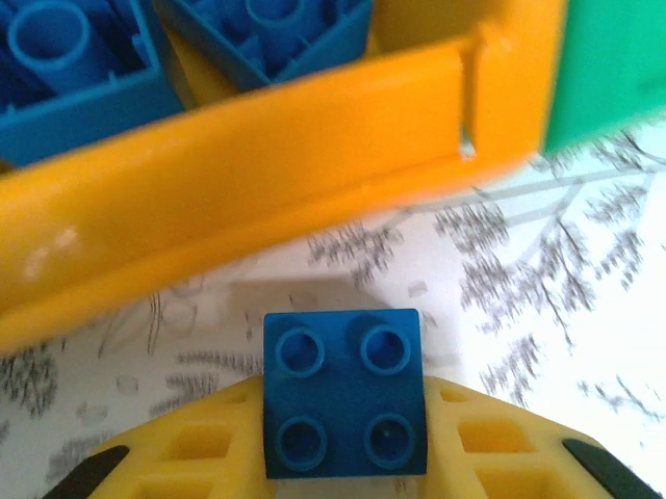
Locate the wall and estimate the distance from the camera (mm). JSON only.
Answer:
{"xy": [261, 176], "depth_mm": 68}

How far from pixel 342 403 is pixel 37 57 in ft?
0.27

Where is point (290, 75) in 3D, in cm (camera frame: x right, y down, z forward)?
(-1.0, -3.8, 8.7)

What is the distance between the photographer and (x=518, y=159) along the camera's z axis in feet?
0.26

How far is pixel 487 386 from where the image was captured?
0.10 meters

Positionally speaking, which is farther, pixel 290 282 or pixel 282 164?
pixel 290 282

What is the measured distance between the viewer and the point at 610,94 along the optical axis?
7.4 centimetres

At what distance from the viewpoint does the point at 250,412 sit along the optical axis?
7.5cm

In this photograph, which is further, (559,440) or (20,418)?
(20,418)

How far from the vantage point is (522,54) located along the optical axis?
0.215 ft

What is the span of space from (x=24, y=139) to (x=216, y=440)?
0.199 ft

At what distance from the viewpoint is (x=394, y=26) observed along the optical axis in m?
0.10

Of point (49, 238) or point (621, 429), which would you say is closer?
point (49, 238)

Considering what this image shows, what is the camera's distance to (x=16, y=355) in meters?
0.10

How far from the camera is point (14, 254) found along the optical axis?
0.208 feet

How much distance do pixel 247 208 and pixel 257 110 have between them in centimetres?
1.6

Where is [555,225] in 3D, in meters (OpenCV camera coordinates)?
(0.059, -0.007, 0.108)

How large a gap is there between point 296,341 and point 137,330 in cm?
4.7

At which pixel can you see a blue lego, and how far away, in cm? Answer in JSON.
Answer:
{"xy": [346, 393], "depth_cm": 7.8}
